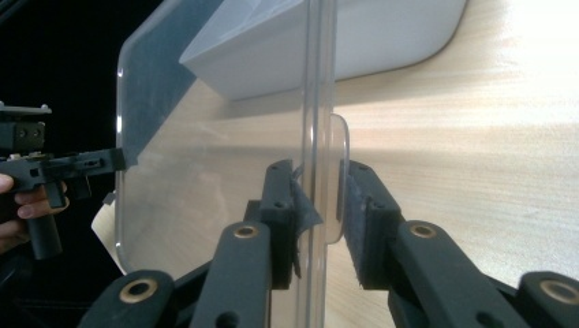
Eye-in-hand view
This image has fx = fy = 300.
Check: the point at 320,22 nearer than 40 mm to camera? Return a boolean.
False
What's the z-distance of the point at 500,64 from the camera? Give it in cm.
17.5 cm
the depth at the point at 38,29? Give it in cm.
103.1 cm
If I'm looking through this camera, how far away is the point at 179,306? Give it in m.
0.061 m
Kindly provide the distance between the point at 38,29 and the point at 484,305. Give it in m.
1.424 m
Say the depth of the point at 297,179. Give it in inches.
3.8 in
